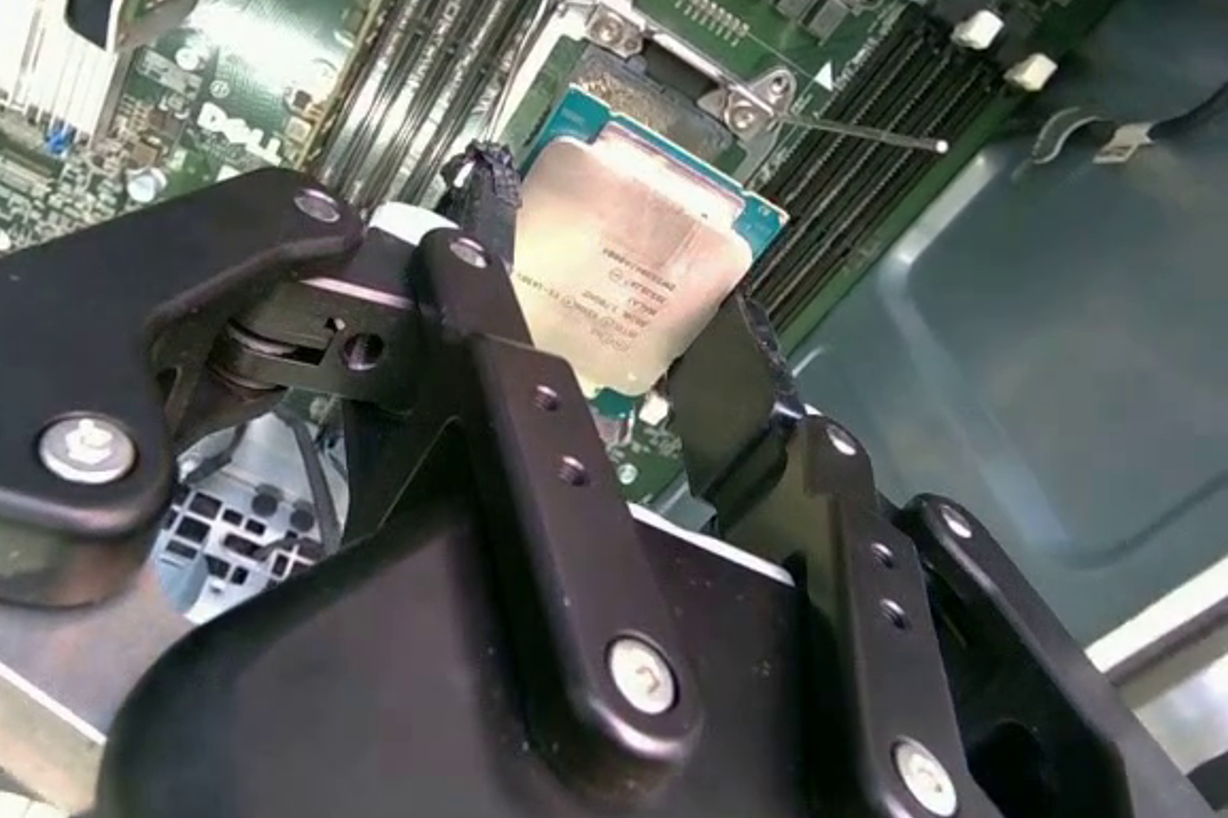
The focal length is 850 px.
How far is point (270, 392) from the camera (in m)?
0.105
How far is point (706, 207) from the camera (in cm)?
14.9
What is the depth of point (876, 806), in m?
0.064
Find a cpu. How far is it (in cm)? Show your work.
Location: (644, 239)
Endpoints: (522, 199), (710, 315)
Span in the image = sqrt((710 - 522)**2 + (315 - 199)**2) = 221 px
Actual span ~ 4.2 cm
Depth = focal length * actual span / span in the image = 850 * 4.2 / 221 = 16.2 cm
